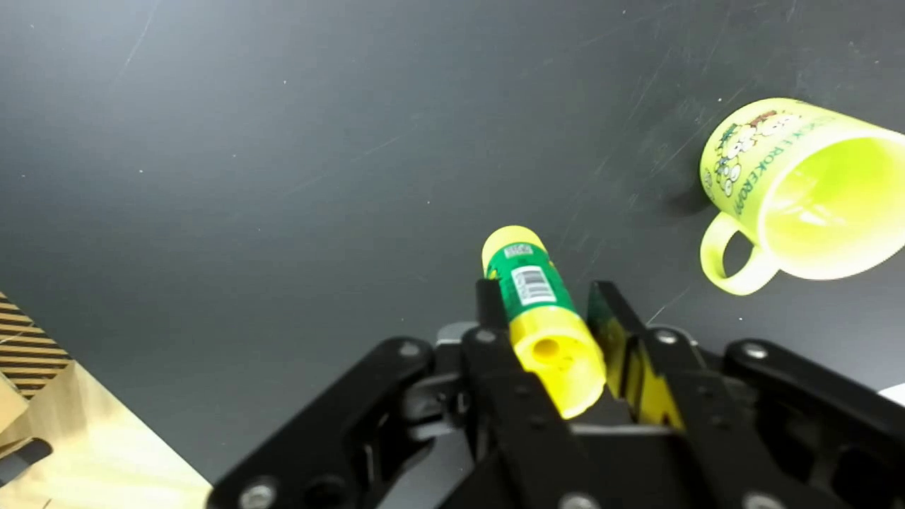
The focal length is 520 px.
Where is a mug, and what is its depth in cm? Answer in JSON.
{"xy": [787, 199], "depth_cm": 36.4}
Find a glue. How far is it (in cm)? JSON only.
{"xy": [554, 345], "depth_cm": 15.5}
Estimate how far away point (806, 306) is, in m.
0.420
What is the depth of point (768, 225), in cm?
35.0
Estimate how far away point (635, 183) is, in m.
0.380
